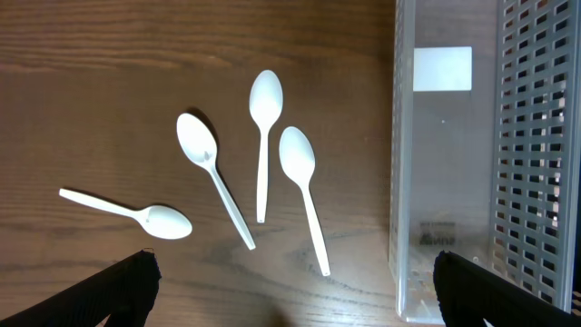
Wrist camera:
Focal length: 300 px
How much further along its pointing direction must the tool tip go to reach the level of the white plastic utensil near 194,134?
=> 23.4cm.
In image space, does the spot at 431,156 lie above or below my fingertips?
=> Above.
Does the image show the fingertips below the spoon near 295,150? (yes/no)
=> Yes.
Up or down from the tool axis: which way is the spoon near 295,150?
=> Down.
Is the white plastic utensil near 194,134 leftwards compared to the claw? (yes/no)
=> Yes.
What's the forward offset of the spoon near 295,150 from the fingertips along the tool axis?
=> 22.7cm.
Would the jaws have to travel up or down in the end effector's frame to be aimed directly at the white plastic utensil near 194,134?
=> Down.
